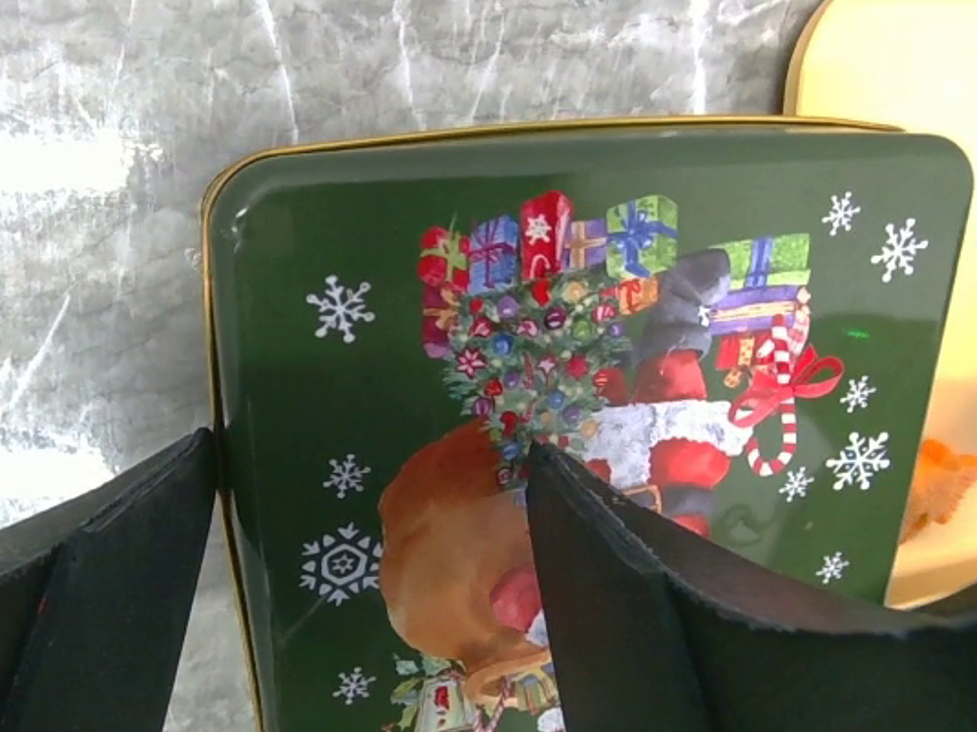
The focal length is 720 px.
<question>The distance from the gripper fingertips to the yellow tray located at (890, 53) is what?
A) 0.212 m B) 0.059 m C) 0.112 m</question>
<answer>A) 0.212 m</answer>
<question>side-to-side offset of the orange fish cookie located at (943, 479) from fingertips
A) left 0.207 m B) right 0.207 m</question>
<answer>B) right 0.207 m</answer>
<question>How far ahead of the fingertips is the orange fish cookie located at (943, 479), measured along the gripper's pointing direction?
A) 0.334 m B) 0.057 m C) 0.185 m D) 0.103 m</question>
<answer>B) 0.057 m</answer>
